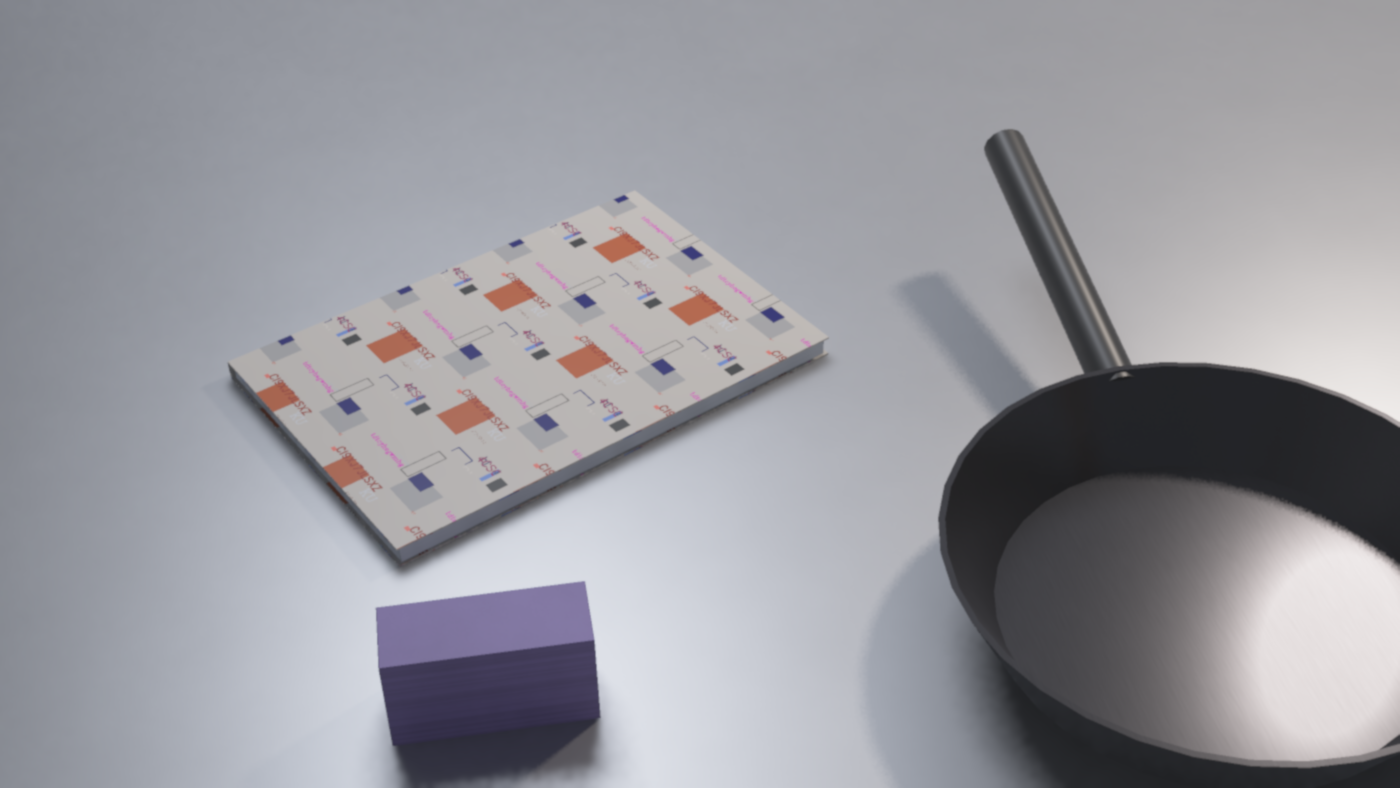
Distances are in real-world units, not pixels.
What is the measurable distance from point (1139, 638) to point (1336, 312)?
0.894ft

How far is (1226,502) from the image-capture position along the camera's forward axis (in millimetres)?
871

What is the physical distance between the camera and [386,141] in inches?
44.51

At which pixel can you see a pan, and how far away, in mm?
(1182, 548), 848 mm

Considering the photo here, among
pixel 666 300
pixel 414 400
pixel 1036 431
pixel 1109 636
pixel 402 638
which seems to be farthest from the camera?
pixel 666 300

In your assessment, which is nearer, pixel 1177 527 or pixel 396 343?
pixel 1177 527

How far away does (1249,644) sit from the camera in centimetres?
80.3

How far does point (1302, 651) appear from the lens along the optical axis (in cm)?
80.0

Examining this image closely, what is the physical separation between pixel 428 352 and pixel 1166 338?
1.233 ft

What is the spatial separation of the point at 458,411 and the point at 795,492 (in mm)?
169

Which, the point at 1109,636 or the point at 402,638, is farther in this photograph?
the point at 1109,636

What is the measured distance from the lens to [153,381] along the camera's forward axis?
3.146ft

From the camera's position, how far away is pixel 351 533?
87.1 centimetres

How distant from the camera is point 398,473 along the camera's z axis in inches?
34.85

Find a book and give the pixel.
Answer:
(521, 371)

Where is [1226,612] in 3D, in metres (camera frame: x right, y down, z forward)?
(0.227, 0.094, 0.818)

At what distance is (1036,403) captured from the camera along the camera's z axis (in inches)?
34.17

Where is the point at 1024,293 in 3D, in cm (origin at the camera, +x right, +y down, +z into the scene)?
(17.1, -5.3, 100.3)

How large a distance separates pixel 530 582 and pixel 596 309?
188 millimetres
